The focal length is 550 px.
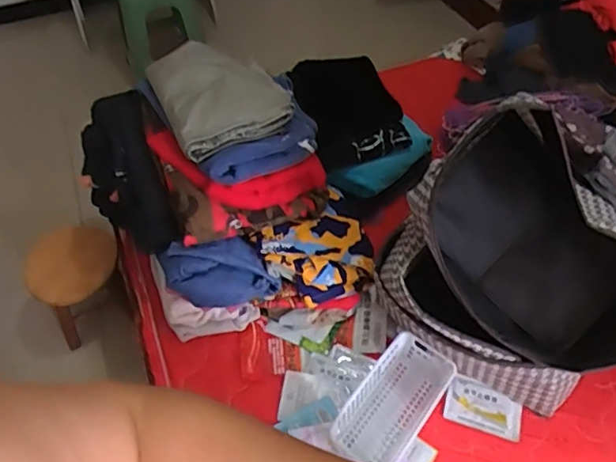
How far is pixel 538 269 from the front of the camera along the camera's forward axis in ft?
3.487

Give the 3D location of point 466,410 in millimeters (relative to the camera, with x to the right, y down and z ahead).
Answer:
(300, 337, 1085)

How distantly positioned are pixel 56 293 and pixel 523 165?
121.4cm

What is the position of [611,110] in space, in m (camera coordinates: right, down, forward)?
(0.777, -0.311, 1.432)

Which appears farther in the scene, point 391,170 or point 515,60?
point 515,60

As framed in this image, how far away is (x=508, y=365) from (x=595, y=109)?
2.643 feet

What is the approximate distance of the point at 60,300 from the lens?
1.453m

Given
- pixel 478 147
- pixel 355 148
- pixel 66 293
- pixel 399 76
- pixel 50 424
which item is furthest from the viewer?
pixel 399 76

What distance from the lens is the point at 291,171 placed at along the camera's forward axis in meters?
1.134

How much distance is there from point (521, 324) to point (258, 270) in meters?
0.509

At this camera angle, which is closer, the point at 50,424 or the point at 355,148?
the point at 50,424

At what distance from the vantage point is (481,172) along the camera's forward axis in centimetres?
102.0

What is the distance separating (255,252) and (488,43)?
1.032 m

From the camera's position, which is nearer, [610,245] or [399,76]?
[610,245]

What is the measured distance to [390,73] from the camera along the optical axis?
172.2cm

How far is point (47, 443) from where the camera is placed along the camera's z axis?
1.015 ft

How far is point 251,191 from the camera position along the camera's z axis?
1113 mm

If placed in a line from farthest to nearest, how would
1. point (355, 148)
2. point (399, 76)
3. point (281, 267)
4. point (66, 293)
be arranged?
point (399, 76) > point (66, 293) > point (355, 148) > point (281, 267)

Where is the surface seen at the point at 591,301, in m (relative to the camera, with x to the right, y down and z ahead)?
(0.511, 0.126, 1.032)

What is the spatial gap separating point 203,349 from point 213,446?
2.685ft

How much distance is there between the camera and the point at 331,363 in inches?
45.49

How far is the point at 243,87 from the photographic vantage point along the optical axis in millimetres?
1154

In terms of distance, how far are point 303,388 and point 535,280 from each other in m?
0.496
